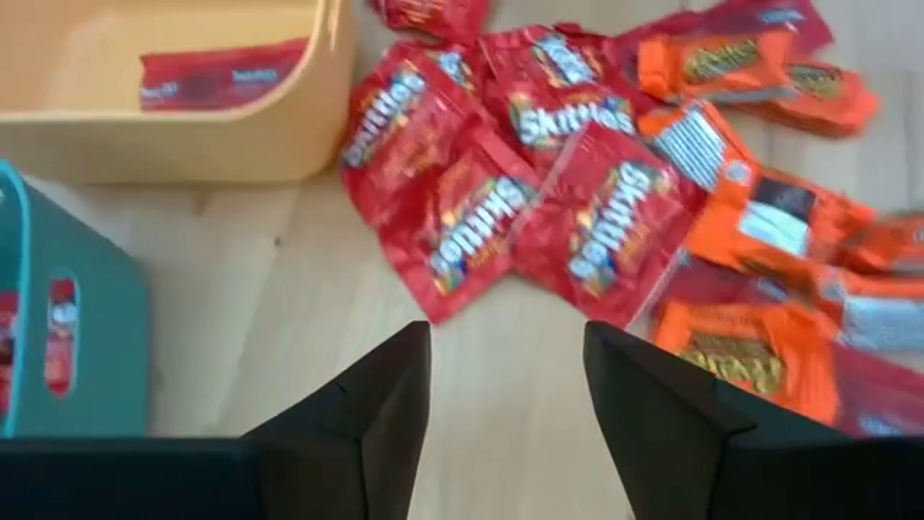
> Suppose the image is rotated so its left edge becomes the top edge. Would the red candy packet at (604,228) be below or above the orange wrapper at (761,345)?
above
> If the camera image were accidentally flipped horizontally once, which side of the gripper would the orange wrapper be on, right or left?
left
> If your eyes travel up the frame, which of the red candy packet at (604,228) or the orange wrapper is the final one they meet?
the red candy packet
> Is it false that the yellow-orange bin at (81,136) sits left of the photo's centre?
no
